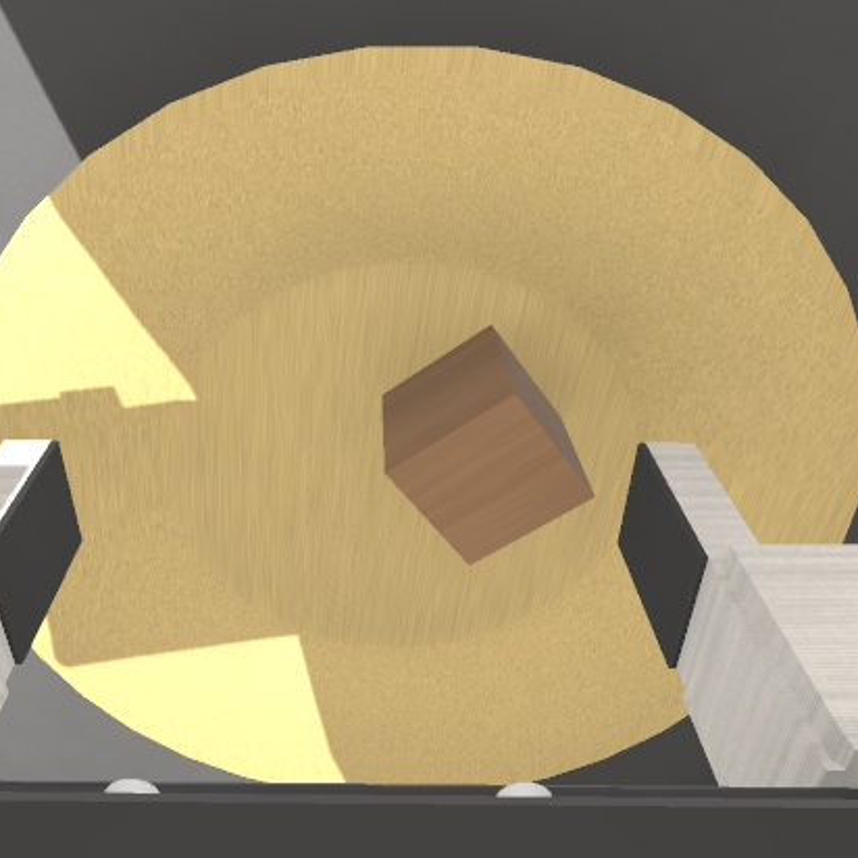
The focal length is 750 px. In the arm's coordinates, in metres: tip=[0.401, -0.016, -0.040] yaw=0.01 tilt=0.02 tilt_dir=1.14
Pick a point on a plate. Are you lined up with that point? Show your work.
Plate: pixel (280, 350)
Going straight down, the gripper lands at: (350, 398)
Offset right in the picture ≈ -0.014 m
Offset up in the picture ≈ 0.011 m
Picture right, in the arm's axes = (cos(yaw), sin(yaw)) = (cos(0.01), sin(0.01)) = (1.000, 0.010)
Picture up, in the arm's axes = (-sin(yaw), cos(yaw)) = (-0.010, 1.000)
Move = offset right × picture right + offset up × picture up = -0.014 × (1.000, 0.010) + 0.011 × (-0.010, 1.000) = (-0.014, 0.011) m
Target = tip + move = (0.401, -0.016) + (-0.014, 0.011) = (0.387, -0.005) m
Distance to move = √((-0.014)² + 0.011²) = 0.018 m
Lined up (within 0.02 m)? 0.018 < 0.02, so yes
